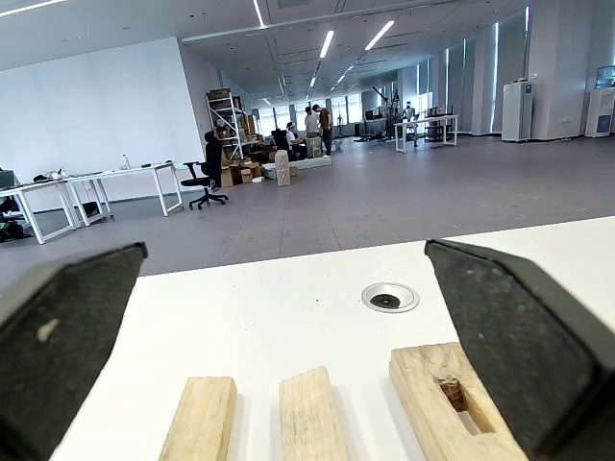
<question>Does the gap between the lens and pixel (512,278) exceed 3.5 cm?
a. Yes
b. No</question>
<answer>a</answer>
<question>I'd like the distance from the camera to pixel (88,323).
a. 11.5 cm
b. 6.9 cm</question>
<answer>b</answer>
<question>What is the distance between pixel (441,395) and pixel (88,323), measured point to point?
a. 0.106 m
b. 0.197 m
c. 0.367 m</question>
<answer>b</answer>
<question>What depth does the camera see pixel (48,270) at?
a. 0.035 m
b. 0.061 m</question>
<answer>b</answer>
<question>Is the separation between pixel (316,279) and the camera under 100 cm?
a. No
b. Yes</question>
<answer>b</answer>
